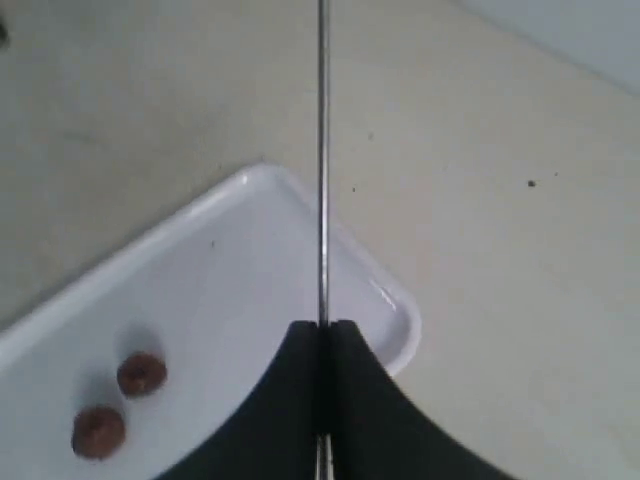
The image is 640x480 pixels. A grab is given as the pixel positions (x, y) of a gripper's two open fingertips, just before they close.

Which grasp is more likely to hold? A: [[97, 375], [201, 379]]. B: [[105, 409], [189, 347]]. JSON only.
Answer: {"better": "A", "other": "blocked"}

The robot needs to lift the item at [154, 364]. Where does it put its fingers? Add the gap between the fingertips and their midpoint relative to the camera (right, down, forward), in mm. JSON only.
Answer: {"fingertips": [[119, 355], [178, 404]], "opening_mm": 57, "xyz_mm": [-105, 97, 305]}

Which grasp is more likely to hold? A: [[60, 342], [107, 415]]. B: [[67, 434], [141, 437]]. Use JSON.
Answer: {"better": "B", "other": "finger_hits_object"}

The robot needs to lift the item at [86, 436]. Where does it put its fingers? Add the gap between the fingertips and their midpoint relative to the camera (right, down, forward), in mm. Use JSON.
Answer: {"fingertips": [[94, 400], [115, 468]], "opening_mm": 46, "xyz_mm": [-124, 124, 290]}

